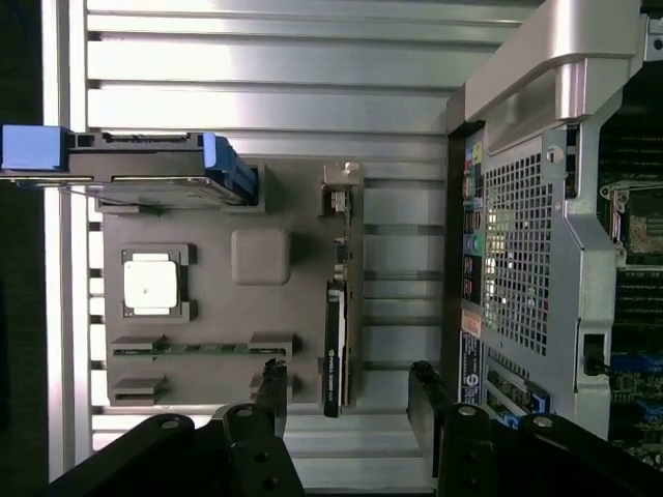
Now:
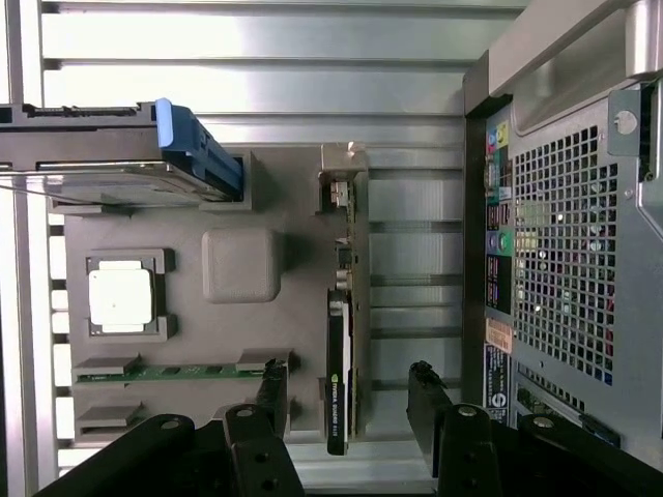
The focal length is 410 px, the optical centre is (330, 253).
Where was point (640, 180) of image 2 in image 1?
[566, 197]
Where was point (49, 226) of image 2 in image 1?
[88, 222]
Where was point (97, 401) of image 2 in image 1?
[129, 372]
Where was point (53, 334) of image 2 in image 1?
[90, 316]
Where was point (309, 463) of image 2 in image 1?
[307, 432]
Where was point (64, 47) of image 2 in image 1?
[106, 70]
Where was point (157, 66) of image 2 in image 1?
[185, 87]
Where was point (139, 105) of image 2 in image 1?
[188, 134]
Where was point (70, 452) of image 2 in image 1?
[103, 418]
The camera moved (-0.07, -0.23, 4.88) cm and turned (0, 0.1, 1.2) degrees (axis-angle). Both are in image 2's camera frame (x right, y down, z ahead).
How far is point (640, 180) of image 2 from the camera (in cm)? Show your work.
Same point in image 1: (566, 197)
Lens distortion: small
Without the rotation = (566, 197) rotated by (0, -0.1, -1.2) degrees = (564, 192)
Disparity in x = 564 - 640 = -76 px
Pixels from centre = 564 - 330 = 234 px
Depth = (focal length * move right - pixels from centre * move ahead) / disparity = (410 * (-0.07) - 234 * 4.88) / (-76) = (-28.7 - 1141.92) / (-76) = -1170.62 / (-76) = 15.4 cm
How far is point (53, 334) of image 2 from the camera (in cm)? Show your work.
Same point in image 1: (90, 316)
Lens distortion: small
Without the rotation = (90, 316) rotated by (0, -0.1, -1.2) degrees = (90, 321)
Disparity in x = 90 - 53 = 37 px
Pixels from centre = 90 - 330 = -240 px
Depth = (focal length * move right - pixels from centre * move ahead) / disparity = (410 * (-0.07) - (-240) * 4.88) / 37 = (-28.7 - (-1171.2)) / 37 = 1142.5 / 37 = 30.9 cm
